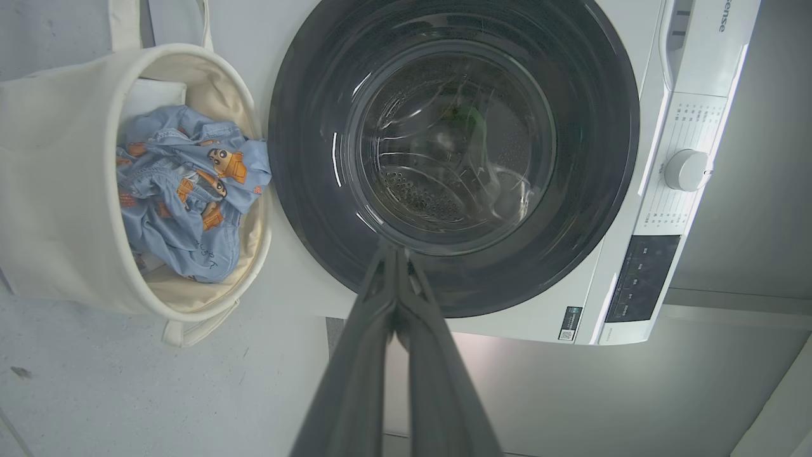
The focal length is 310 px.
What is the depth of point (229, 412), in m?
0.804
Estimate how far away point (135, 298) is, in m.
0.272
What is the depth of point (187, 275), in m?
0.344
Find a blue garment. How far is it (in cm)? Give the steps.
Location: (193, 170)
Opposite edges: (159, 258), (209, 119)
Apparent span = √((209 − 159)² + (258 − 119)²) = 148 px
Actual span ≈ 17.4 cm
Depth = focal length × actual span ÷ apparent span = 310 × 17.4 ÷ 148 = 36.4 cm
